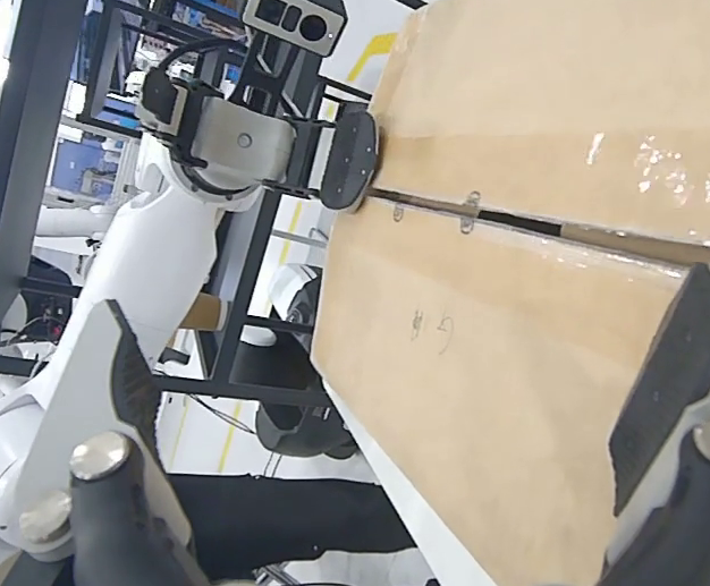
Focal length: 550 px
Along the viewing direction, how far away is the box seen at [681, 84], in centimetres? 14.3 cm
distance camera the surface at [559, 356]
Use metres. 0.167 m
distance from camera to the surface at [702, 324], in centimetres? 8.3 cm
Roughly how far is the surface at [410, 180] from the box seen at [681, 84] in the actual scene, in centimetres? 15.8 cm
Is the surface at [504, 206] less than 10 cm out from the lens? No
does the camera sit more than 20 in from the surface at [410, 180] No
